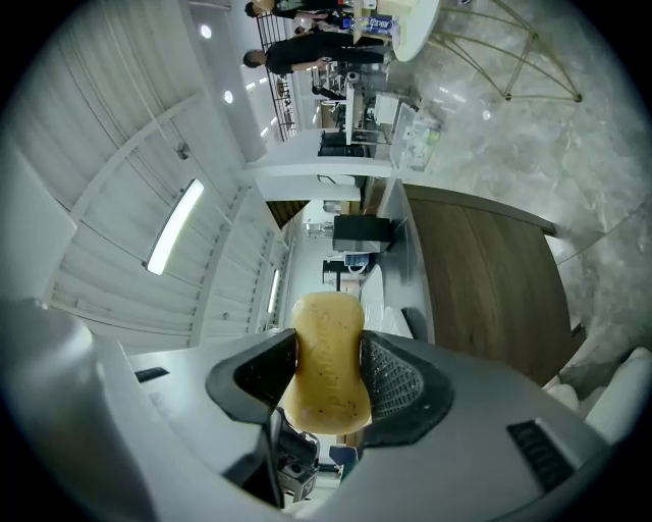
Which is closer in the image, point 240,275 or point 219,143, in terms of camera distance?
point 219,143

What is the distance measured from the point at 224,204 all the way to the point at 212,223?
465 mm

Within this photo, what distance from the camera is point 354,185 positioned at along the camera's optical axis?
3.17m

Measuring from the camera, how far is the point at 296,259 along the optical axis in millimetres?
4737

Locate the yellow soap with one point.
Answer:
(326,357)

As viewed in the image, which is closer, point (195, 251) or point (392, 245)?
point (392, 245)

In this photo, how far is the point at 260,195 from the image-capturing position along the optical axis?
10.345 feet

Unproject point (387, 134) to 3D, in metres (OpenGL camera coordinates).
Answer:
(0.803, 1.651, -1.691)

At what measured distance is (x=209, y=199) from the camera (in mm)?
1971

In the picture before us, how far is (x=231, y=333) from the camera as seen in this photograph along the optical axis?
2.57 m

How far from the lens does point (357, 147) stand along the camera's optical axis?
2.74 m

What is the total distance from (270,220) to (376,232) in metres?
3.98

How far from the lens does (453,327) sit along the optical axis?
15.9 cm

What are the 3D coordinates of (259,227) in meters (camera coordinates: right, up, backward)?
(-1.761, 0.707, -3.684)

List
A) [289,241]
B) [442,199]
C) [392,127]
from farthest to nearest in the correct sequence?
[289,241]
[392,127]
[442,199]

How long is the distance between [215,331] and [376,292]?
2.94 m

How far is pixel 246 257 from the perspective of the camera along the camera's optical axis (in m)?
3.18

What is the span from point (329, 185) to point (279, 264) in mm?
2712
